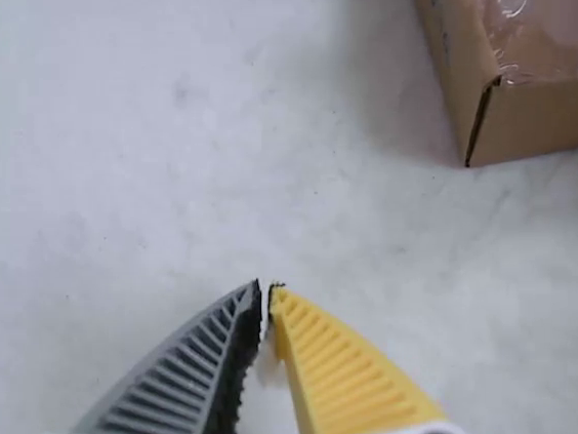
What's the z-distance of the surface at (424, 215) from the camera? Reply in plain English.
About 17.0 centimeters from the camera.
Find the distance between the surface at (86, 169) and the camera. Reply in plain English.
The depth is 21.3 centimeters.
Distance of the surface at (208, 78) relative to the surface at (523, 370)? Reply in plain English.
roughly 17.3 centimeters
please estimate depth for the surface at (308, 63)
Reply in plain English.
Roughly 20.7 centimeters.
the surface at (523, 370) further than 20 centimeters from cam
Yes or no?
no
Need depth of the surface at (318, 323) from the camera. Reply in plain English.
Estimated at 11.9 centimeters.
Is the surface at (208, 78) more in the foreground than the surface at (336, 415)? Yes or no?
no
